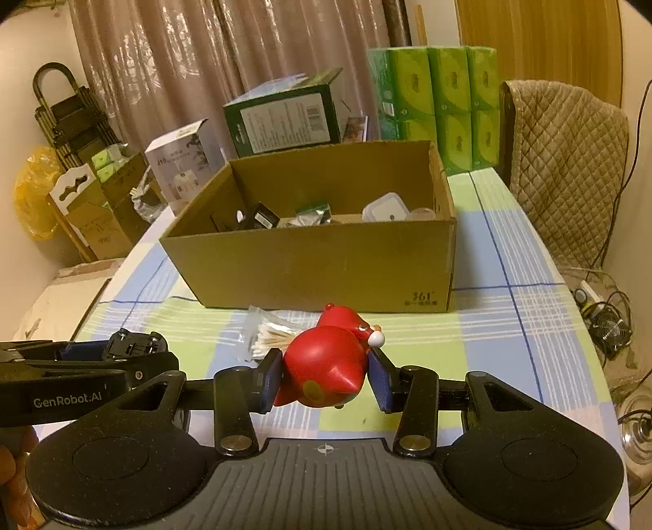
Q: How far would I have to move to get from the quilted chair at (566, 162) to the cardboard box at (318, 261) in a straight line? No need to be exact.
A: 27 inches
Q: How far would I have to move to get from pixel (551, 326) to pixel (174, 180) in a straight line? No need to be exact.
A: 29 inches
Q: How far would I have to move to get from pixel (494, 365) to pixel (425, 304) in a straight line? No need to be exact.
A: 4 inches
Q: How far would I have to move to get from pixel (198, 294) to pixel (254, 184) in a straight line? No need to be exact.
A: 8 inches
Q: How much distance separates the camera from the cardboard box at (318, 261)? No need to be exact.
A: 12 inches
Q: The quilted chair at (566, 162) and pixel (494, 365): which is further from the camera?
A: The quilted chair at (566, 162)
